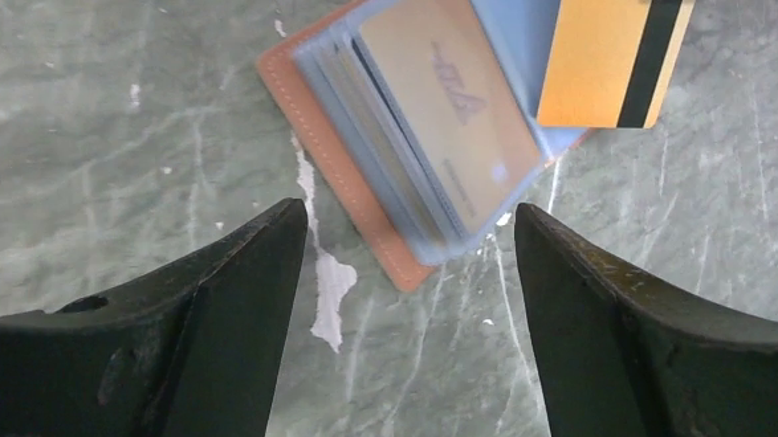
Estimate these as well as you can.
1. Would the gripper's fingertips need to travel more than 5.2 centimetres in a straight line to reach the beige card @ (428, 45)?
yes
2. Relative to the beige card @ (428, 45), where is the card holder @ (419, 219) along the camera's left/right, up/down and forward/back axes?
left 0.3 centimetres, down 6.3 centimetres and forward 0.4 centimetres
